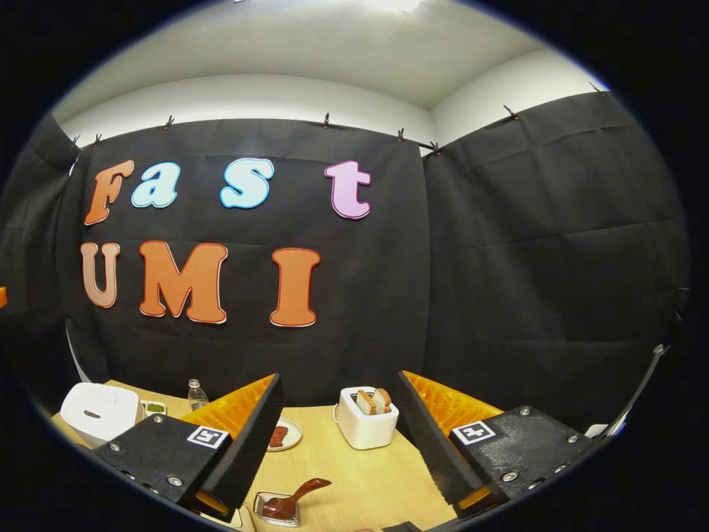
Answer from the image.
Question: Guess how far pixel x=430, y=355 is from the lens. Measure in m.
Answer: 0.861m.

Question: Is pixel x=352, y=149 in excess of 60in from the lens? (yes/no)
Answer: No.

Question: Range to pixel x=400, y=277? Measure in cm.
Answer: 91.3cm.

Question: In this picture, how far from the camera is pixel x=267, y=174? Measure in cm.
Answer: 76.6cm.

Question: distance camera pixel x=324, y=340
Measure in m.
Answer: 0.823m.

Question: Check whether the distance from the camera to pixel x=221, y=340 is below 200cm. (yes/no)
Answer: Yes.

